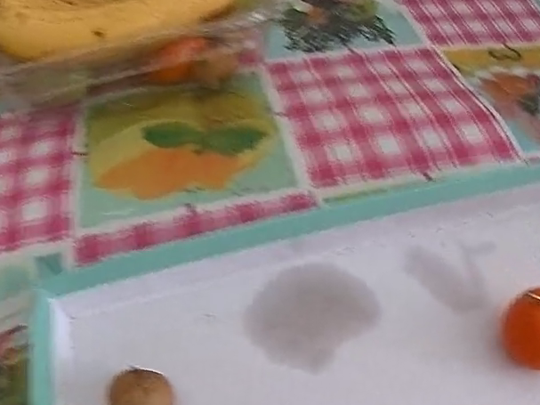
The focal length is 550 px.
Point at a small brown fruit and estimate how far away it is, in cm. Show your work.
Pixel: (141, 396)
Edge pixels: (108, 400), (173, 400)
Span in pixels = 173 - 108 = 65 px
Physical span ≈ 2.5 cm
Depth = focal length * physical span / span in pixels = 550 * 2.5 / 65 = 21.2 cm
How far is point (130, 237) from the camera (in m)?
0.260
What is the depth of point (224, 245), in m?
0.232
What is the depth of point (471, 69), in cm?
33.4
